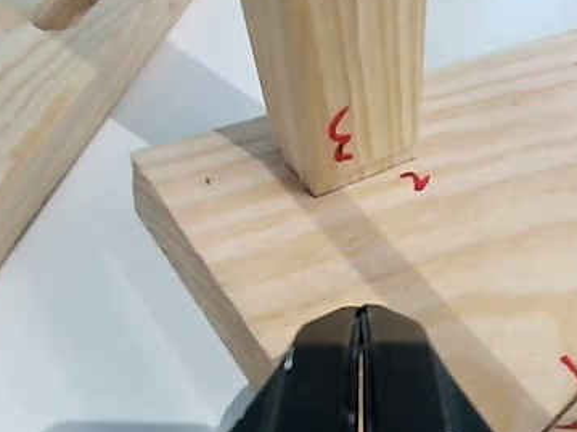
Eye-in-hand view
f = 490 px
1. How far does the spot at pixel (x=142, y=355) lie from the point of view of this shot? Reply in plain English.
In this image, the depth of the spot at pixel (x=142, y=355) is roughly 123 mm.
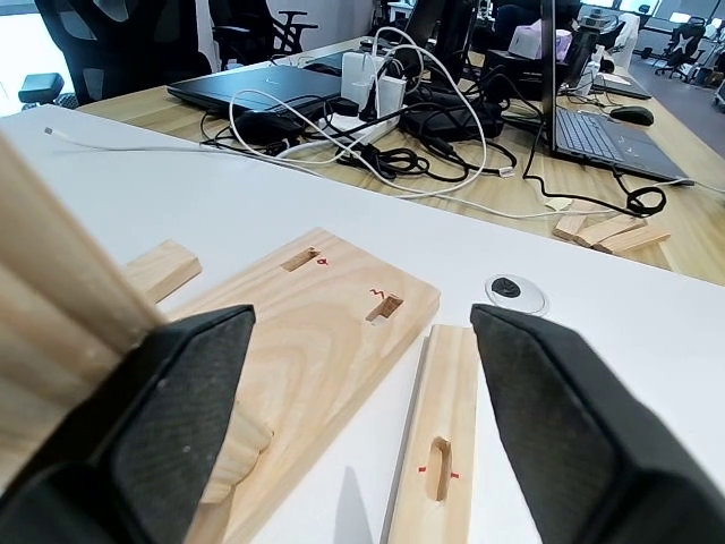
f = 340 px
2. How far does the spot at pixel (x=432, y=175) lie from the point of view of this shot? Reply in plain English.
In this image, the depth of the spot at pixel (x=432, y=175) is roughly 519 mm.
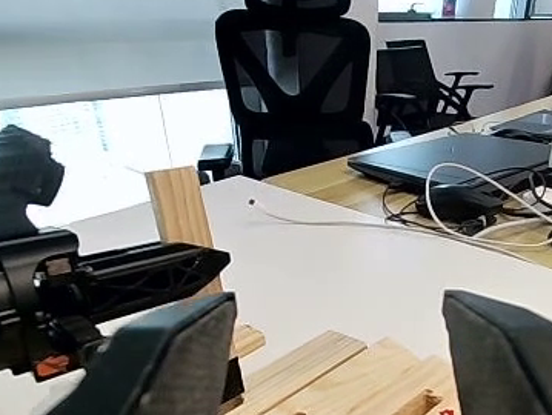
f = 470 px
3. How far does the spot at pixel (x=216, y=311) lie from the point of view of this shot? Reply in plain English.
In this image, the depth of the spot at pixel (x=216, y=311) is roughly 93 mm.
